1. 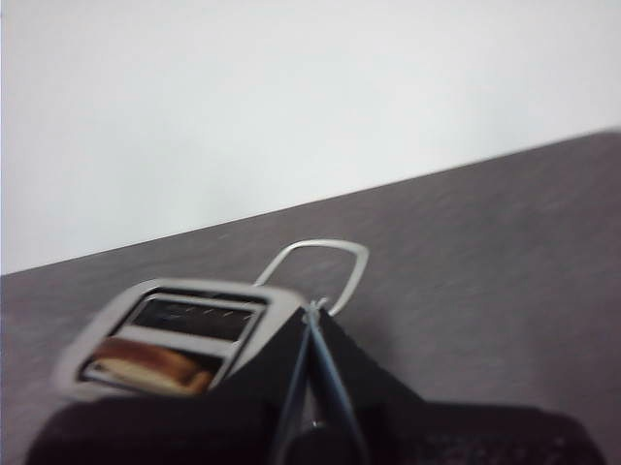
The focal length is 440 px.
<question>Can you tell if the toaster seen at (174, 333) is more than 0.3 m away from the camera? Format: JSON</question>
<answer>{"value": true}</answer>
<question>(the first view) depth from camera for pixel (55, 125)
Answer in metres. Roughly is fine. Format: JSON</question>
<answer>{"value_m": 0.78}</answer>
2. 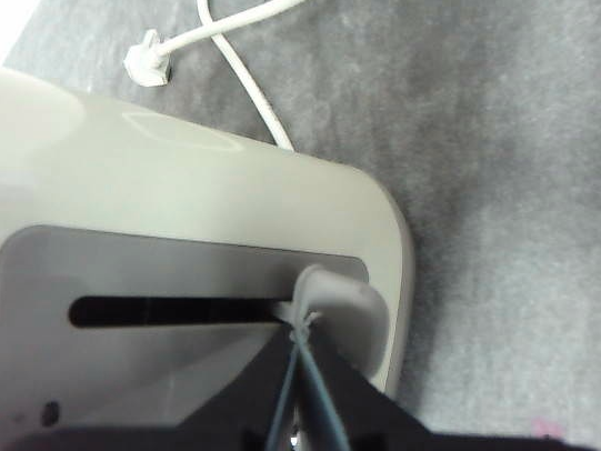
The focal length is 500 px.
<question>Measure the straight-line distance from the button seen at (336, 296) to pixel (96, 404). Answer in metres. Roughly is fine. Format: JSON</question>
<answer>{"value_m": 0.06}</answer>
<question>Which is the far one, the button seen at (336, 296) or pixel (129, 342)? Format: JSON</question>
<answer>{"value": "button seen at (336, 296)"}</answer>
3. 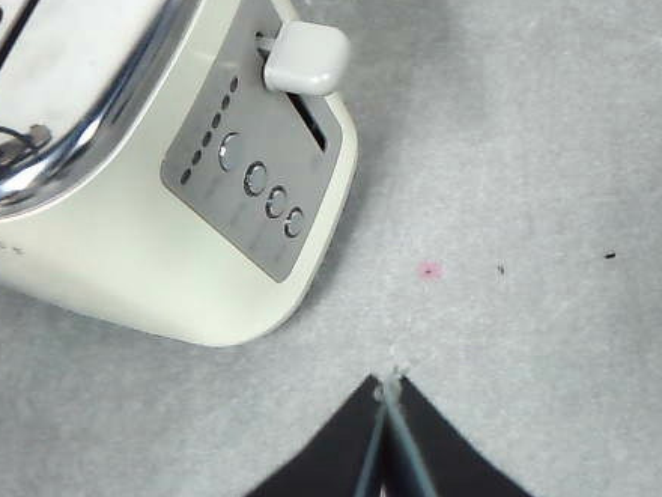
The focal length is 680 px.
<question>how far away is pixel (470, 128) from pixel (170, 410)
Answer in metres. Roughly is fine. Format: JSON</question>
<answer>{"value_m": 0.22}</answer>
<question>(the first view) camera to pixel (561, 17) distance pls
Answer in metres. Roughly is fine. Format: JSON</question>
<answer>{"value_m": 0.64}</answer>
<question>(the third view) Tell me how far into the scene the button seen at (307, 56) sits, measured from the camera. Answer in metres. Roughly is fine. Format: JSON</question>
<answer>{"value_m": 0.25}</answer>
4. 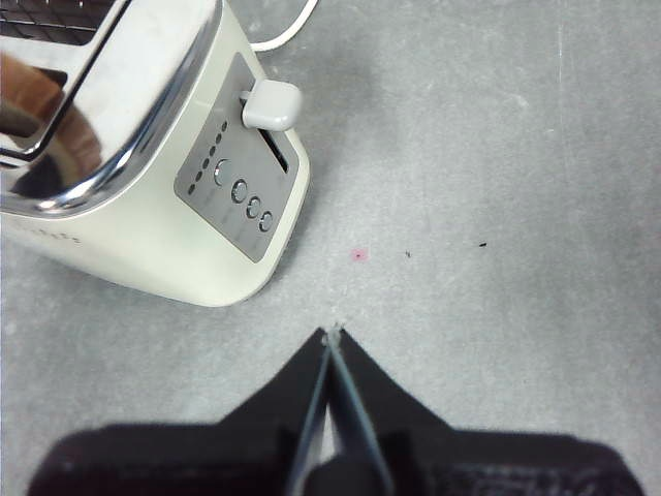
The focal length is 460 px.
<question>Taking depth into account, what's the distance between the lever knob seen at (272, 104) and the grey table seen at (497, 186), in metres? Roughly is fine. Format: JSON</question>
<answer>{"value_m": 0.18}</answer>
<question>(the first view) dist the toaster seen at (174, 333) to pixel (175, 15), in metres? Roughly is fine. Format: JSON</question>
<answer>{"value_m": 0.50}</answer>
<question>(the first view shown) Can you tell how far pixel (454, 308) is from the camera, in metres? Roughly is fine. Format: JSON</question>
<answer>{"value_m": 0.58}</answer>
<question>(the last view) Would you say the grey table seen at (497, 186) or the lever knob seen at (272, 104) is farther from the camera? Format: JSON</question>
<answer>{"value": "grey table"}</answer>
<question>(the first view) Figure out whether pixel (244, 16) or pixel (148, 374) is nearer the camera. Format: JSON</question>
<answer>{"value": "pixel (148, 374)"}</answer>
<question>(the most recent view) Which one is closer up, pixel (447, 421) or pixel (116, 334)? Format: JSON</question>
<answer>{"value": "pixel (447, 421)"}</answer>
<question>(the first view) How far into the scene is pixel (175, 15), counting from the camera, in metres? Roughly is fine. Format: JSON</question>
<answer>{"value_m": 0.67}</answer>
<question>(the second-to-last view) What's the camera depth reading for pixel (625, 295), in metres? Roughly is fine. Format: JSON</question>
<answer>{"value_m": 0.31}</answer>
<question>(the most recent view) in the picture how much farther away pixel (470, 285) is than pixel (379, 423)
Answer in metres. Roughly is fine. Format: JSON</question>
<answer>{"value_m": 0.24}</answer>
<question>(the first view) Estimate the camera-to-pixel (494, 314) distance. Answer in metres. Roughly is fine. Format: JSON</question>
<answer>{"value_m": 0.55}</answer>
